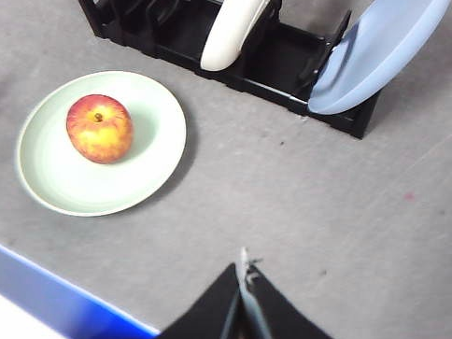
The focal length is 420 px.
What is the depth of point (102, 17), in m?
0.571
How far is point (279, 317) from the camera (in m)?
0.094
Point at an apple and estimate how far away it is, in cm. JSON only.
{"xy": [99, 123], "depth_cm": 45.3}
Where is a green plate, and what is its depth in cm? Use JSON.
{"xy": [70, 184], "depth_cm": 49.2}
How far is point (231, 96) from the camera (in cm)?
54.6
